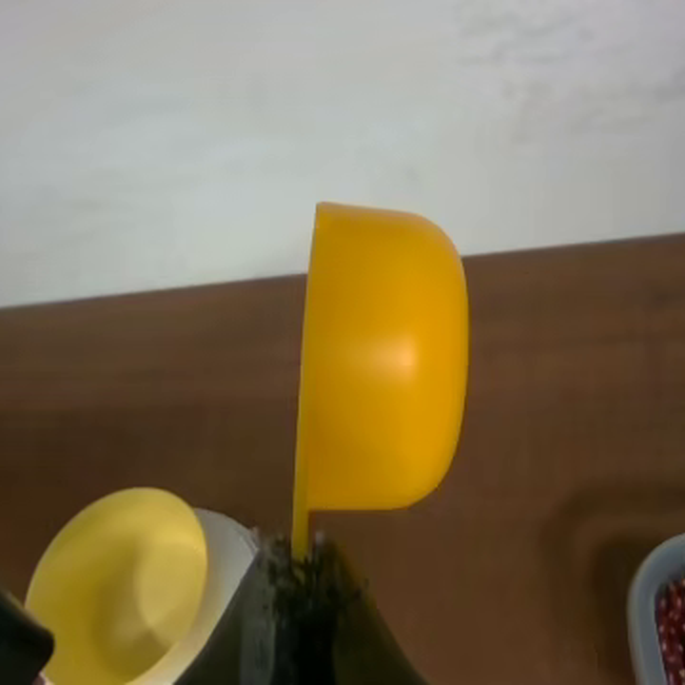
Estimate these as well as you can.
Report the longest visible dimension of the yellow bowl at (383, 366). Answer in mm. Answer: 52
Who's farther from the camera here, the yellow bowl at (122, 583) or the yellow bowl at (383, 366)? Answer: yellow bowl at (122, 583)
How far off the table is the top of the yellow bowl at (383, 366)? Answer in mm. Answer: 337
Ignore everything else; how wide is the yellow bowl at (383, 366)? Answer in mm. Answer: 28
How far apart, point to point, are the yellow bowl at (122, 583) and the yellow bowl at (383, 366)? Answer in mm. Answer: 373
